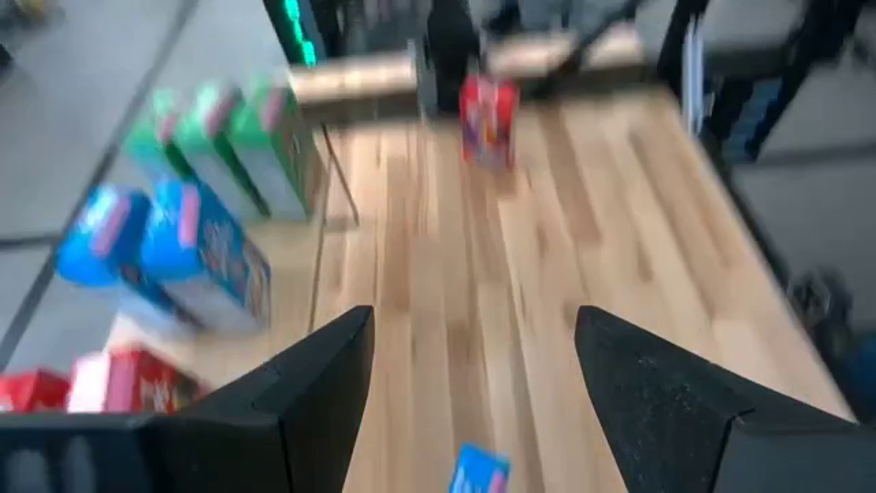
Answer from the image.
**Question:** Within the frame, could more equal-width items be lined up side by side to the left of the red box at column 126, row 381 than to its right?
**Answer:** No

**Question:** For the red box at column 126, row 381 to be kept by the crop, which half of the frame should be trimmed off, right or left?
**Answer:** Right

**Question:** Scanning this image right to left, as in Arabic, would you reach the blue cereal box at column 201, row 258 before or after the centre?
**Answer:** After

